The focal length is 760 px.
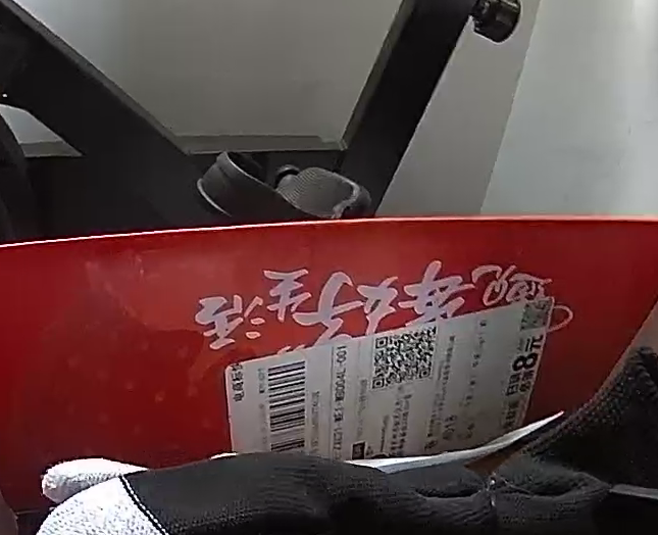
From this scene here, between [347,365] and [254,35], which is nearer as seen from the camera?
[347,365]

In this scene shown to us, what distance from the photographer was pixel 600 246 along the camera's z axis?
287 millimetres

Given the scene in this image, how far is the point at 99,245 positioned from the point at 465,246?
122mm

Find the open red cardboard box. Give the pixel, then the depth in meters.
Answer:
(64, 337), 0.222 meters

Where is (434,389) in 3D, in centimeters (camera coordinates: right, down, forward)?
(4.1, 4.7, 29.4)

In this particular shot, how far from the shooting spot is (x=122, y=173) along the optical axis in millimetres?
752

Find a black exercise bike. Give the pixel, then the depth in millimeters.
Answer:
(85,99), 702 millimeters

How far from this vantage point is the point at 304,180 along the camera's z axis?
65.6 centimetres

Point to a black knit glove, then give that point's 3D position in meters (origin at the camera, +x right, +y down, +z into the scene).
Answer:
[370, 505], at (0.009, 0.049, 0.154)

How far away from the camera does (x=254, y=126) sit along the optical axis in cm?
105.0

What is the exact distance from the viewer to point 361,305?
0.847 ft

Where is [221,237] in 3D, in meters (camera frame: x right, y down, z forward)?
(-0.031, -0.009, 0.225)

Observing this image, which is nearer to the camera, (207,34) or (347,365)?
(347,365)

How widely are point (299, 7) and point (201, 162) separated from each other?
0.34 meters

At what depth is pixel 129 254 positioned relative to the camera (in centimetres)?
21.7

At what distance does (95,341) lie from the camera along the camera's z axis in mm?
227

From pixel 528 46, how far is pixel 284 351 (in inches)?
37.04

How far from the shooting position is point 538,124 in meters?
1.06

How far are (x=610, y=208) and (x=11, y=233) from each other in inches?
26.52

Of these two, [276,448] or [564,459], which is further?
[276,448]
